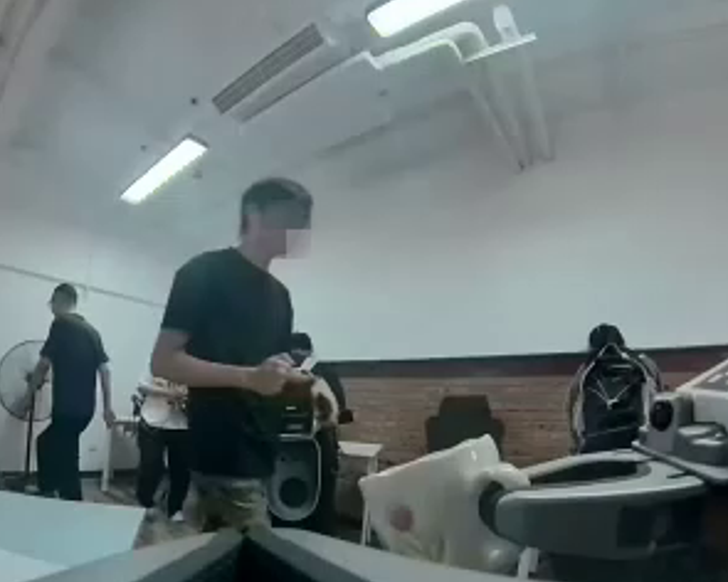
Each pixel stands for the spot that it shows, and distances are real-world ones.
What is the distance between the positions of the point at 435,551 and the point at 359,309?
9.591 ft

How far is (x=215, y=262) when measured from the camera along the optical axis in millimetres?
1006

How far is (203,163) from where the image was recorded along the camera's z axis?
10.594ft

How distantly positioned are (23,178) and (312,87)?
3099 mm

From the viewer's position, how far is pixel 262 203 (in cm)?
108.4

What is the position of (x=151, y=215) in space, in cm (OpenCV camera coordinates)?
(-247.3, -98.4, 397.3)

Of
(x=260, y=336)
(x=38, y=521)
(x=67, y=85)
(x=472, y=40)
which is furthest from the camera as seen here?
(x=67, y=85)

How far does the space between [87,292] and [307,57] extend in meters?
3.189

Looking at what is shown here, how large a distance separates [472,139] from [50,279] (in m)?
4.088

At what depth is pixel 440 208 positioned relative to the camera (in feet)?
9.886

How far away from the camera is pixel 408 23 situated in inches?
67.92

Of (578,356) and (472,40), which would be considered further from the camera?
(578,356)

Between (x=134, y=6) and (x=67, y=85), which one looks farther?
(x=67, y=85)

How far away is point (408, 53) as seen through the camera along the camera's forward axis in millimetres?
1876

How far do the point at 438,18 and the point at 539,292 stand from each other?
5.738ft

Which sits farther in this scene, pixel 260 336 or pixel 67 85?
pixel 67 85

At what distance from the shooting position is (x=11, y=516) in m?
0.464

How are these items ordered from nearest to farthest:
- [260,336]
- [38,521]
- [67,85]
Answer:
[38,521] → [260,336] → [67,85]

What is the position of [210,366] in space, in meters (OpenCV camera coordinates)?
(-0.384, 0.192, 0.883)

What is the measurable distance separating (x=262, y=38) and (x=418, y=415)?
2.846 metres

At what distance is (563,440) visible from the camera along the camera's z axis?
2345mm

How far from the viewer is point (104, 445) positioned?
112.73 inches

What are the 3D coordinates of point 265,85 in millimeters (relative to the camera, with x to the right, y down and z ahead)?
(-484, -1170, 1944)
